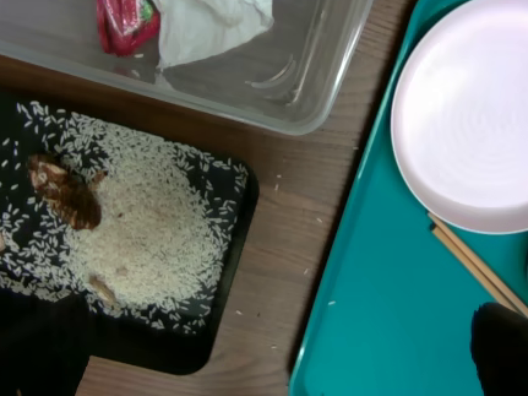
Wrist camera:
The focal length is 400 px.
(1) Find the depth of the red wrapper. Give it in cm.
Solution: around 27.7 cm
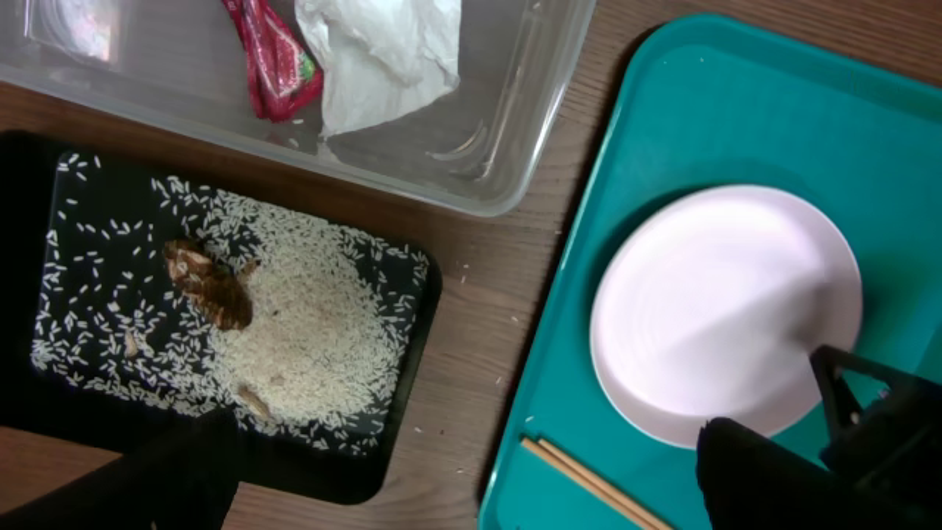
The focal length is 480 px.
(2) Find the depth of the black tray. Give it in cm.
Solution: around 33.3 cm
